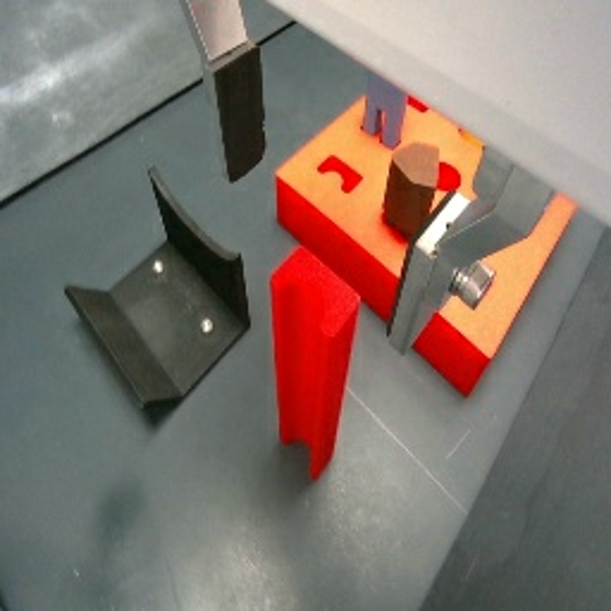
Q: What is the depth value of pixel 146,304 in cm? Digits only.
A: 34.6
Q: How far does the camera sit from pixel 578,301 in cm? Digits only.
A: 34.2
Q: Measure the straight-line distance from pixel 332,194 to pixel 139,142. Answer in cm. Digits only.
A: 27.3
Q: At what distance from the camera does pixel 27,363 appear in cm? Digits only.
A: 32.5
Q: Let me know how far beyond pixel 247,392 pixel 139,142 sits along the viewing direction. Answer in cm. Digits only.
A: 15.5
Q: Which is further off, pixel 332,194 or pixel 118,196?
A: pixel 118,196
